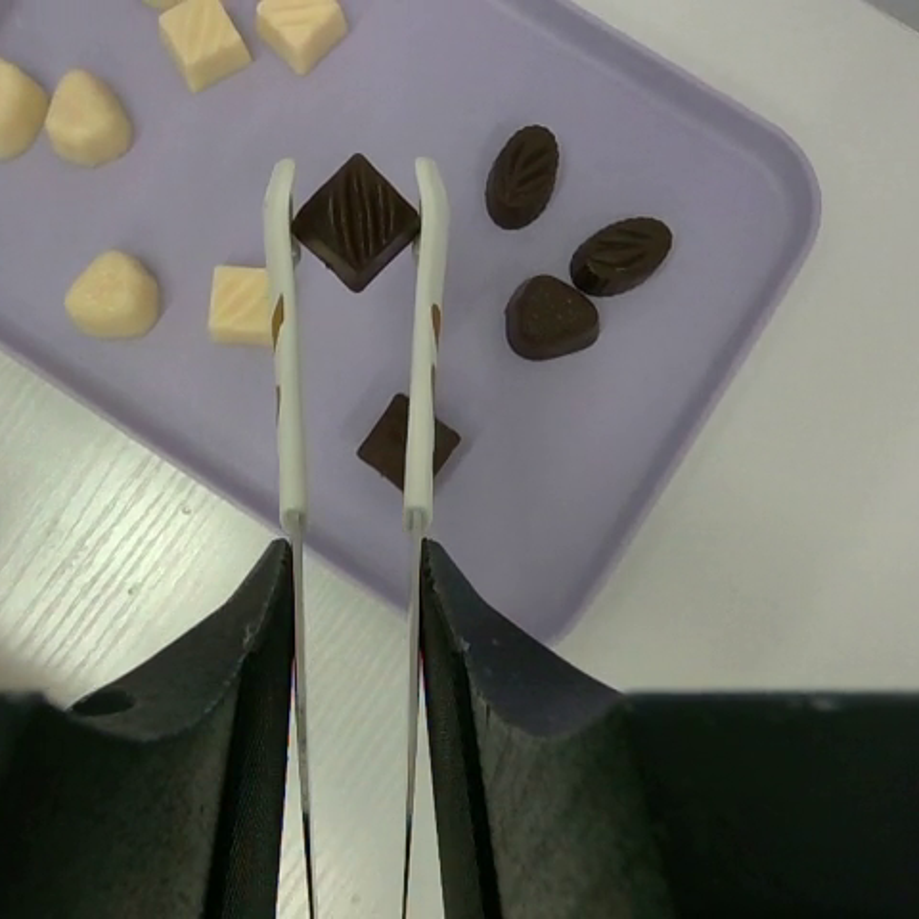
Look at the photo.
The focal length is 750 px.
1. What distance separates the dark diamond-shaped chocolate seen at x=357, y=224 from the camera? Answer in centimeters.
19.0 centimeters
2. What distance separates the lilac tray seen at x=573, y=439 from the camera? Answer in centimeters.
27.3 centimeters
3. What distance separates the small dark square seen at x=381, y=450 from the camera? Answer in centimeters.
25.7 centimeters
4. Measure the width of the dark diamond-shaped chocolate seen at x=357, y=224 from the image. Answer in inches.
1.0 inches
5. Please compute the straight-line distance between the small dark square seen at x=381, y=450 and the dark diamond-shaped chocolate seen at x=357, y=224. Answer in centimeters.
8.8 centimeters
